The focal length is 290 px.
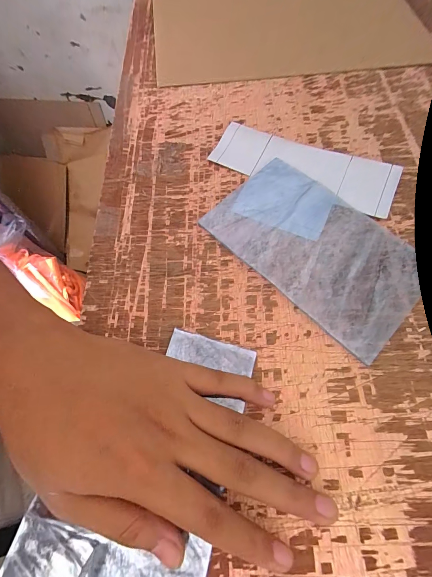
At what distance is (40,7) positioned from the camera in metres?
0.79

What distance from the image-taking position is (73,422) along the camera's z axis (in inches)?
5.80

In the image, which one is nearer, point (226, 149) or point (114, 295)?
point (114, 295)

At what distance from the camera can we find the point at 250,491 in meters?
0.16

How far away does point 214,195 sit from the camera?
10.62 inches

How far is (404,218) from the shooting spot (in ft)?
0.84

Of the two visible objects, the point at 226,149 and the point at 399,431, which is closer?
the point at 399,431

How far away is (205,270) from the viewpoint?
0.776 feet

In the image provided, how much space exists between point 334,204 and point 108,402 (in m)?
0.23

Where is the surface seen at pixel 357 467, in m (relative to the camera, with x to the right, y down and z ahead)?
(0.085, 0.108, 0.177)

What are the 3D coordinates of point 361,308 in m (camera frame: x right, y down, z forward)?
(0.109, 0.015, 0.219)

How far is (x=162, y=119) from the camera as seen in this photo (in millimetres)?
316

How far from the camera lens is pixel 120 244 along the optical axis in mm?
248

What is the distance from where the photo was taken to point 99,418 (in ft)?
0.49

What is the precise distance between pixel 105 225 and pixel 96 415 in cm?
16.4

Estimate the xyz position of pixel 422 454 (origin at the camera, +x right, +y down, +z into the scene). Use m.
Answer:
(0.126, 0.102, 0.180)

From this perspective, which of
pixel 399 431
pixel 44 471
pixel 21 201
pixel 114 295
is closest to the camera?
pixel 44 471

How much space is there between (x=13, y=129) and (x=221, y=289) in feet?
4.10

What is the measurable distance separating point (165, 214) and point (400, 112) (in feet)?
0.92

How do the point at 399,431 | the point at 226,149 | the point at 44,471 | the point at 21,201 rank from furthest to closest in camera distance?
the point at 21,201 → the point at 226,149 → the point at 399,431 → the point at 44,471

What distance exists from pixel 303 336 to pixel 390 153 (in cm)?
21.5

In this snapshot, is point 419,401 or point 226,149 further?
point 226,149

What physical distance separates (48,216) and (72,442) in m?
1.34
